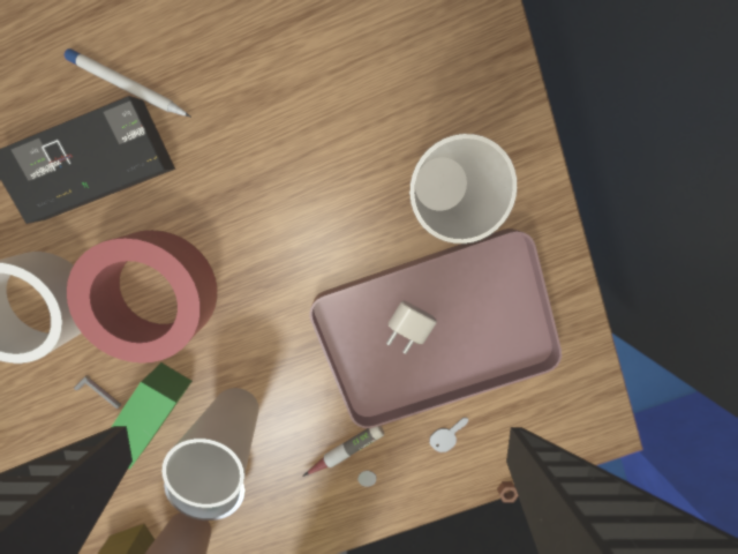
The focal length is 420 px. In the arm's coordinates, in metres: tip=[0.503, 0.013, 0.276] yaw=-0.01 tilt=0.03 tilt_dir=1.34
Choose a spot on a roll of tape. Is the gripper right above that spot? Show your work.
Roll of tape: at (112, 312)
Where the gripper would land: (350, 234)
Gap right in the image ~ -0.223 m
Gap up in the image ~ -0.072 m
Image right, in the arm's axes = (cos(yaw), sin(yaw)) = (cos(-0.01), sin(-0.01)) = (1.000, -0.010)
Image up, in the arm's axes = (-sin(yaw), cos(yaw)) = (0.010, 1.000)
Move = gap right * image right + gap up * image up = -0.223 * (1.000, -0.010) + (-0.072) * (0.010, 1.000) = (-0.224, -0.070) m
Goal = tip + move = (0.503, 0.013) + (-0.224, -0.070) = (0.279, -0.057) m
Length of the move = sqrt((-0.224)**2 + (-0.070)**2) = 0.235 m
Lined up (within 0.02 m)? 0.235 >= 0.02, so no
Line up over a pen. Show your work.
Pen: at (122, 82)
Where the gripper would land: (350, 234)
Gap right in the image ~ -0.194 m
Gap up in the image ~ 0.130 m
Image right, in the arm's axes = (cos(yaw), sin(yaw)) = (cos(-0.01), sin(-0.01)) = (1.000, -0.010)
Image up, in the arm's axes = (-sin(yaw), cos(yaw)) = (0.010, 1.000)
Move = gap right * image right + gap up * image up = -0.194 * (1.000, -0.010) + 0.130 * (0.010, 1.000) = (-0.193, 0.132) m
Goal = tip + move = (0.503, 0.013) + (-0.193, 0.132) = (0.310, 0.145) m
Length of the move = sqrt((-0.193)**2 + 0.132**2) = 0.234 m
Lined up already (within 0.02 m)? 0.234 >= 0.02, so no
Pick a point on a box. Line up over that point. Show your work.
Box: at (83, 159)
Where the gripper would land: (350, 234)
Gap right in the image ~ -0.228 m
Gap up in the image ~ 0.066 m
Image right, in the arm's axes = (cos(yaw), sin(yaw)) = (cos(-0.01), sin(-0.01)) = (1.000, -0.010)
Image up, in the arm's axes = (-sin(yaw), cos(yaw)) = (0.010, 1.000)
Move = gap right * image right + gap up * image up = -0.228 * (1.000, -0.010) + 0.066 * (0.010, 1.000) = (-0.227, 0.068) m
Goal = tip + move = (0.503, 0.013) + (-0.227, 0.068) = (0.276, 0.081) m
Length of the move = sqrt((-0.227)**2 + 0.068**2) = 0.237 m
Lined up already (within 0.02 m)? 0.237 >= 0.02, so no
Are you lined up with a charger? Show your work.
Charger: at (411, 324)
Where the gripper would land: (350, 234)
Gap right in the image ~ 0.058 m
Gap up in the image ~ -0.084 m
Image right, in the arm's axes = (cos(yaw), sin(yaw)) = (cos(-0.01), sin(-0.01)) = (1.000, -0.010)
Image up, in the arm's axes = (-sin(yaw), cos(yaw)) = (0.010, 1.000)
Move = gap right * image right + gap up * image up = 0.058 * (1.000, -0.010) + (-0.084) * (0.010, 1.000) = (0.057, -0.085) m
Goal = tip + move = (0.503, 0.013) + (0.057, -0.085) = (0.560, -0.072) m
Length of the move = sqrt(0.057**2 + (-0.085)**2) = 0.102 m
Lined up (within 0.02 m)? 0.102 >= 0.02, so no
